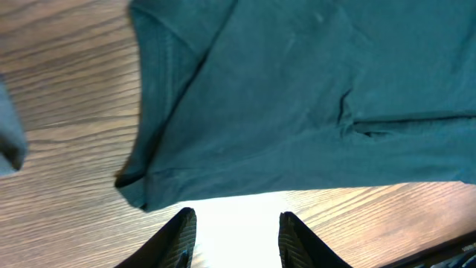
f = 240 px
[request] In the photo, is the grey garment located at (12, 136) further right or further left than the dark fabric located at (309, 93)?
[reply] left
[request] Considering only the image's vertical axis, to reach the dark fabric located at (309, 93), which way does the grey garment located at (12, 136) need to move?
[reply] up
